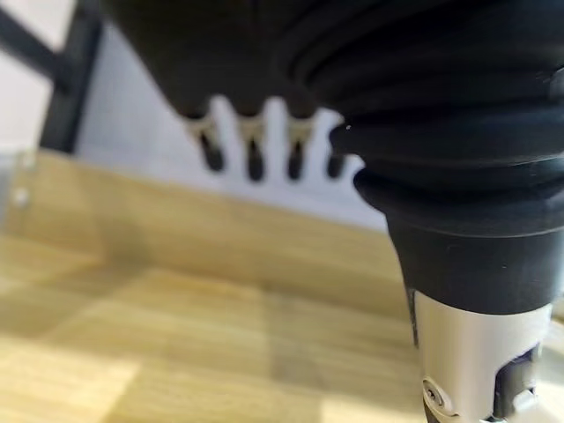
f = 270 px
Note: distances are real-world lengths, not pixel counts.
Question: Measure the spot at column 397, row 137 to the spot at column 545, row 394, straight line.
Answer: 23.5 centimeters

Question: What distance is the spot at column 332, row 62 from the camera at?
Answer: 6.3 centimeters

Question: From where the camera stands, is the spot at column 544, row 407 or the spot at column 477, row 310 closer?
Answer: The spot at column 477, row 310

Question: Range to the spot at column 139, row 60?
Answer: 8.4 centimeters

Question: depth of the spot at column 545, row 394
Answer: 18.3 centimeters

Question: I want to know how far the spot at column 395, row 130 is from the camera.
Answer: 6.0 centimeters

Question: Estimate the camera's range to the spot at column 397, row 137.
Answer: 6.0 centimeters

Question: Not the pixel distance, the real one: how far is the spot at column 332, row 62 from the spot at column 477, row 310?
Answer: 7.8 centimeters

